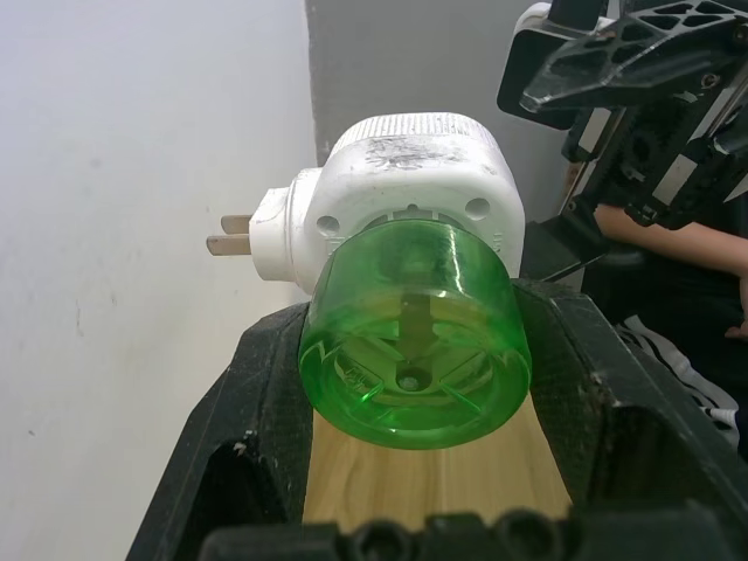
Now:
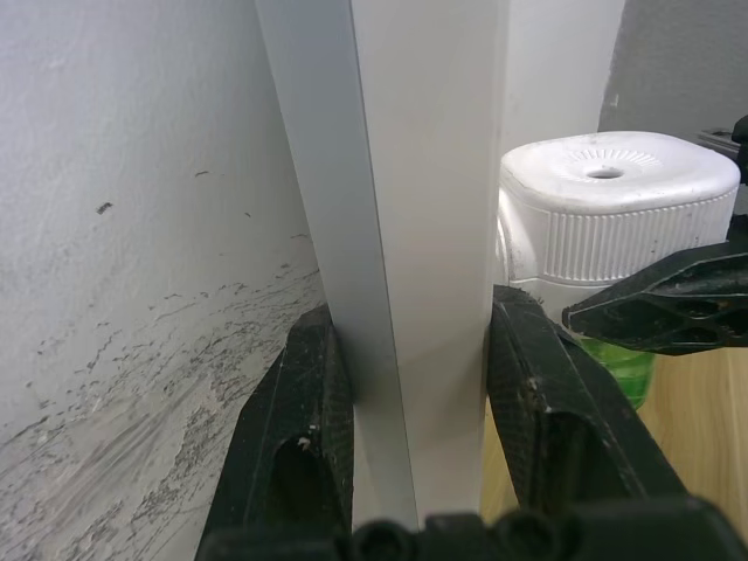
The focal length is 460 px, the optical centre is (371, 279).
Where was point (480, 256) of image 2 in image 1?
moved
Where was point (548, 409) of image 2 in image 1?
on the gripper
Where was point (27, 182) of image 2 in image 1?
out of view
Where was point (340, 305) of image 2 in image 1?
moved
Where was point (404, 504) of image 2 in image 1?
out of view
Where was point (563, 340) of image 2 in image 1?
on the gripper
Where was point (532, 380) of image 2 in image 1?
on the gripper
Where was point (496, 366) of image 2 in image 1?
on the gripper
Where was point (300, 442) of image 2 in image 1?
on the gripper
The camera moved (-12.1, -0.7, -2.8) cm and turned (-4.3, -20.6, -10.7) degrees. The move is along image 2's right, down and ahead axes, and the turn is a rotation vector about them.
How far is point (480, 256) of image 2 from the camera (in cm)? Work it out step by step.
Match in image 1: it moved, so can't triangulate
Depth ≈ 7.1 cm
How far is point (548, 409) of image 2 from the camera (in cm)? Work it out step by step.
Match in image 1: it moves with the camera, so can't triangulate
Depth ≈ 6.1 cm
